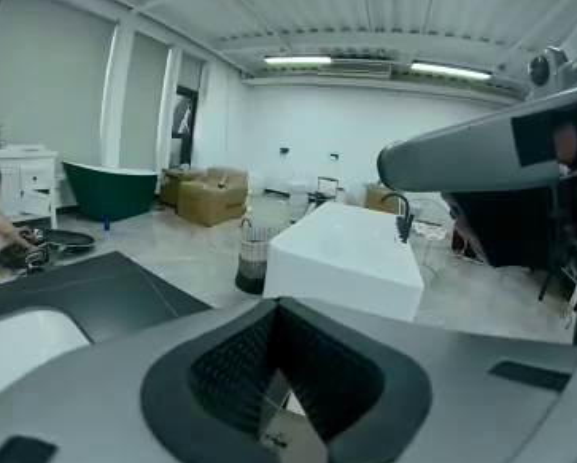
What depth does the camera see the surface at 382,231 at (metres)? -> Maybe 1.694 m.
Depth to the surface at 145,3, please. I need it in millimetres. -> The surface at 145,3 sits about 1816 mm away.
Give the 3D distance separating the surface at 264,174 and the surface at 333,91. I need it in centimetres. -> approx 235.9 cm
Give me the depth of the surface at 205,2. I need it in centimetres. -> Roughly 211.6 cm.
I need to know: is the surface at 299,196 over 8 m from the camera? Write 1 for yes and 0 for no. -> 0
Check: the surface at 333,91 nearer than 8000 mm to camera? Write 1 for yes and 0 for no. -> 1
